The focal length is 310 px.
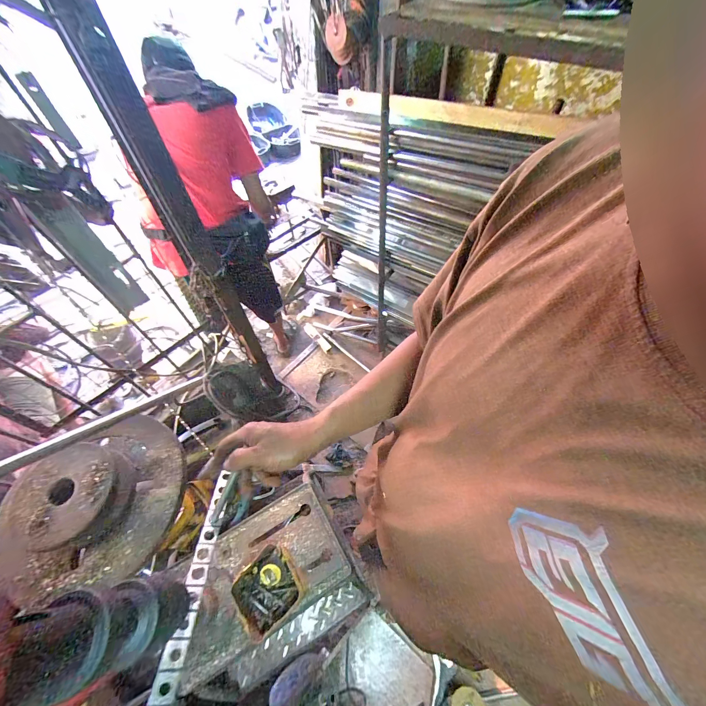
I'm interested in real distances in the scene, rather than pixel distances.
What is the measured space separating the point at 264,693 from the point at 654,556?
3.254ft

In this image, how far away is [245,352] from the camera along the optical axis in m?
1.243

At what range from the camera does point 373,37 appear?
1.069m

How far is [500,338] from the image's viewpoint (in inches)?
7.76

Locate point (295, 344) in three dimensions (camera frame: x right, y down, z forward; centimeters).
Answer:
(-30.9, -4.3, 165.2)

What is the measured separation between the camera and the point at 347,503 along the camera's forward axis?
120.4 centimetres

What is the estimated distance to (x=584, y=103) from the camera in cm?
97.0

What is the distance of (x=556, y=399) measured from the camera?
0.164 metres

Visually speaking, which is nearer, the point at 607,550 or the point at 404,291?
the point at 607,550

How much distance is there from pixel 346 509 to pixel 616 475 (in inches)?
46.62

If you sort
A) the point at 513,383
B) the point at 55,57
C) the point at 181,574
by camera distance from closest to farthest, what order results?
the point at 513,383
the point at 55,57
the point at 181,574

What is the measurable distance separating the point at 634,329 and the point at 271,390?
53.85 inches

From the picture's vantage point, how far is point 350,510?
3.881ft

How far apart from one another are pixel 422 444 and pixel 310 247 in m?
1.693

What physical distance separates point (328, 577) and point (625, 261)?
790 millimetres

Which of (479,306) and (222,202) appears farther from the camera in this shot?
(222,202)

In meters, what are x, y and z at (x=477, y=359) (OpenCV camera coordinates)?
(0.085, 0.004, 0.210)

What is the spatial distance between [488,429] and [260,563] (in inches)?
25.97

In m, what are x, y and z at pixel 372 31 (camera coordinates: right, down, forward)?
(0.067, -1.111, 1.064)

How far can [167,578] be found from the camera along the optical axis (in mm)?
666

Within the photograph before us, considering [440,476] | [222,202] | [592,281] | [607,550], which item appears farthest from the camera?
[222,202]

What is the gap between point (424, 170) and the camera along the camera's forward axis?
2.493 ft

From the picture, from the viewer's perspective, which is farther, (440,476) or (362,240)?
(362,240)
